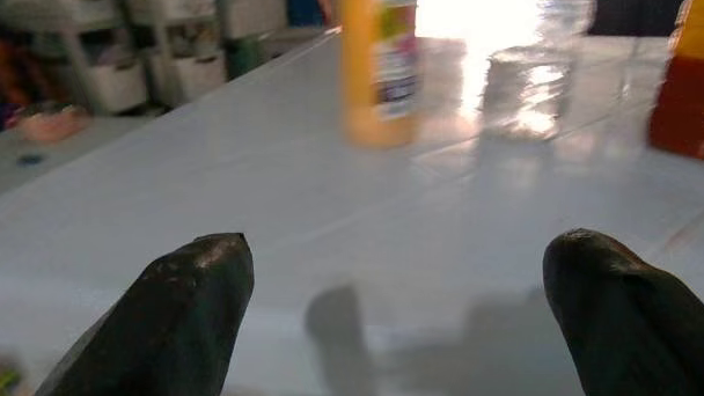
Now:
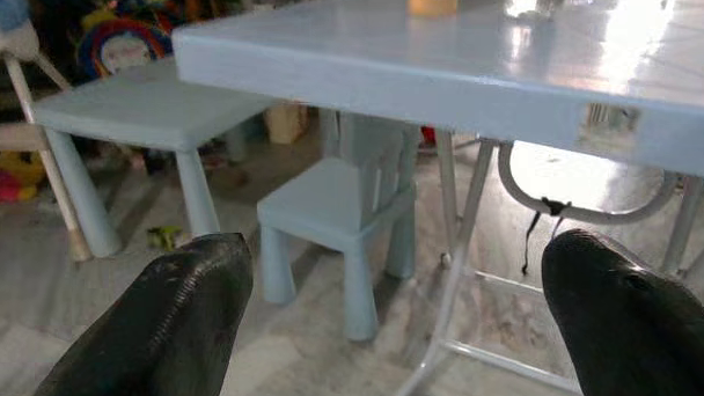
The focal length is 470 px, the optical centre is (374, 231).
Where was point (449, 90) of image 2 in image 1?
hidden
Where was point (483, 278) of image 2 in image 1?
hidden
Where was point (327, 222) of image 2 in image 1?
hidden
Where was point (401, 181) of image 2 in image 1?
hidden
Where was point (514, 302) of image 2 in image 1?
hidden
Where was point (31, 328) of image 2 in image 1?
out of view
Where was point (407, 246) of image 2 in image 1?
hidden
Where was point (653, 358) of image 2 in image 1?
on the gripper
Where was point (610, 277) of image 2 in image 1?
on the gripper
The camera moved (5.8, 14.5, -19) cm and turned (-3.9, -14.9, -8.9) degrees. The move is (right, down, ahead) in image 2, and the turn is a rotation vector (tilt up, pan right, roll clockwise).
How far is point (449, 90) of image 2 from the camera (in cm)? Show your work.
In image 1: hidden, so can't triangulate
Estimated depth ≈ 32.0 cm
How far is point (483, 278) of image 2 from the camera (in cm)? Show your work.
In image 1: hidden, so can't triangulate
Estimated depth ≈ 119.5 cm
